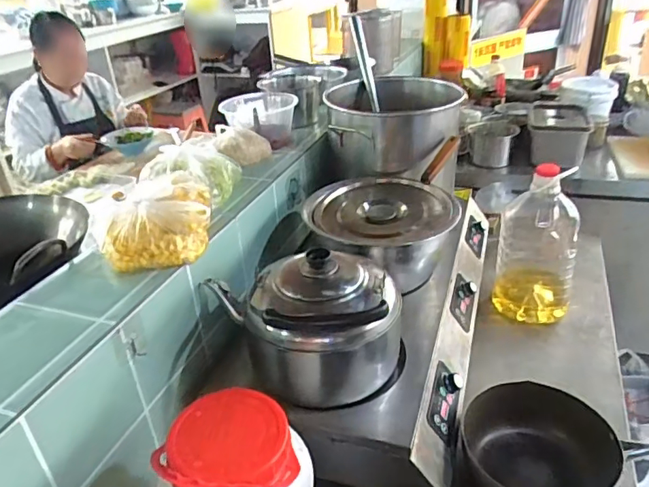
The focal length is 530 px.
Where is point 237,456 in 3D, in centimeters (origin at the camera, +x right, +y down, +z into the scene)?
(-9.1, 22.1, 54.5)

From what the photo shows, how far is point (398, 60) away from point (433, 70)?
250mm

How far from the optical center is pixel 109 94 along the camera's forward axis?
2.033 m

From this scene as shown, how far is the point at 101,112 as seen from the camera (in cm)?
200.6

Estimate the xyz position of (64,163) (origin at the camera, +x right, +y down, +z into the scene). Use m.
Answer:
(-0.897, -0.276, 1.816)

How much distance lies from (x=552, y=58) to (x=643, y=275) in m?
1.394

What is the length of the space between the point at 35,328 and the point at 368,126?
2.204 ft

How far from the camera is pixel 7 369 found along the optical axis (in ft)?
1.956

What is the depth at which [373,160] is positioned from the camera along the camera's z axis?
3.699 ft

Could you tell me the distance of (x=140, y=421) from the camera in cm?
70.5

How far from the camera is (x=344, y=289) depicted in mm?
724

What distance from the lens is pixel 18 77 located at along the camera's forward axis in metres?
2.447

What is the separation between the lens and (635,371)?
1506mm

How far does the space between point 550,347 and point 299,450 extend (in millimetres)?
656

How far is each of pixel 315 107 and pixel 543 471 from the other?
0.933 m

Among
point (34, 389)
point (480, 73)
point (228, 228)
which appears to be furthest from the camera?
point (480, 73)

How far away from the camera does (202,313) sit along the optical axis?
2.703 feet

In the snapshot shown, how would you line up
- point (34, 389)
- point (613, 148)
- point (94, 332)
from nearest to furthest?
point (34, 389)
point (94, 332)
point (613, 148)

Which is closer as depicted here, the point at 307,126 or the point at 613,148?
the point at 307,126

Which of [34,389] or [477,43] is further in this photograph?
[477,43]

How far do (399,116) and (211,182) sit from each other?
38.9cm

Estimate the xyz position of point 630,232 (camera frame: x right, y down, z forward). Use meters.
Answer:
(0.854, -0.031, 1.468)

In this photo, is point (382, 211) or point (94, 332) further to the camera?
point (382, 211)
